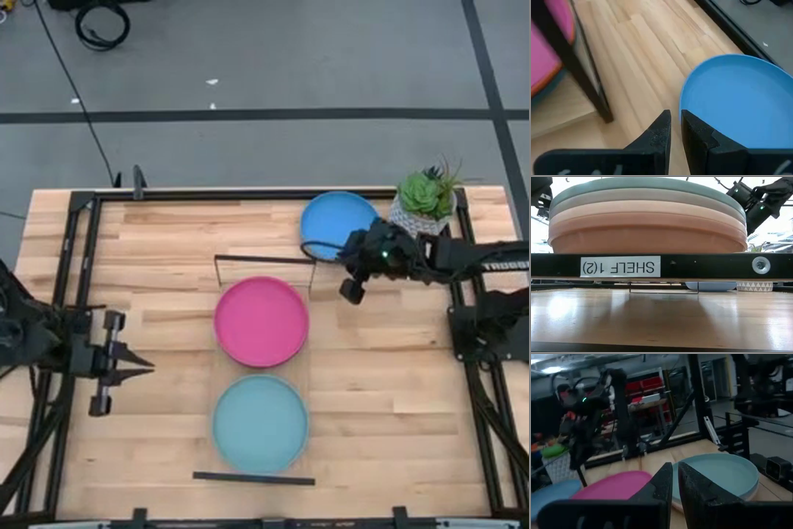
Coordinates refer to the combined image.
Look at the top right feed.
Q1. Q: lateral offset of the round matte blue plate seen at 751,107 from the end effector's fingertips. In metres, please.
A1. Estimate: 0.125m to the right.

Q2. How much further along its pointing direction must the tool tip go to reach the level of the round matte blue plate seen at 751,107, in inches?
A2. Close to 4.7in.

